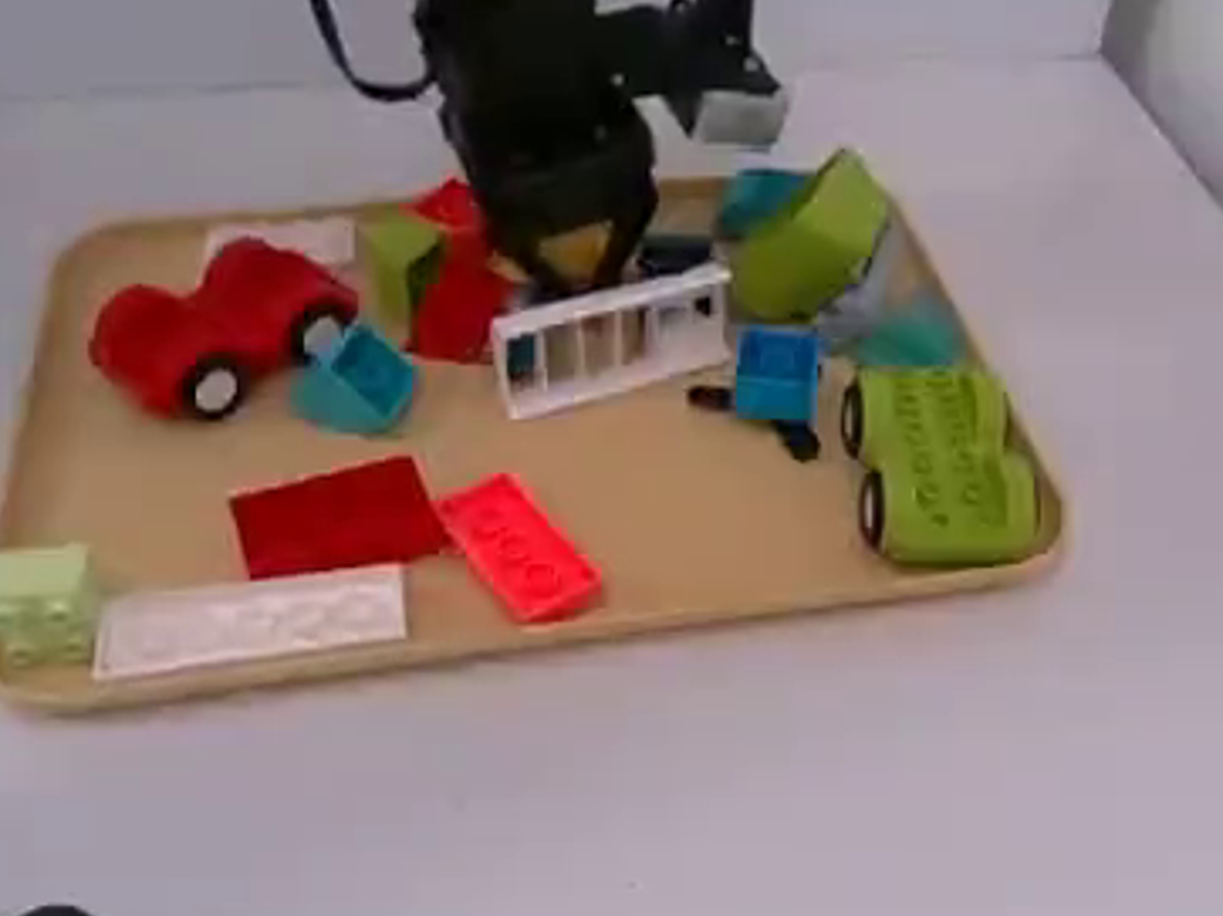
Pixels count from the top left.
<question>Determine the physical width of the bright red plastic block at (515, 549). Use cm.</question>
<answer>3.0 cm.</answer>
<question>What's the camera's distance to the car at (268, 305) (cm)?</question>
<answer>52.2 cm.</answer>
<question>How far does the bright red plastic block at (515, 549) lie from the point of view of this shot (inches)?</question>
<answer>18.1 in.</answer>
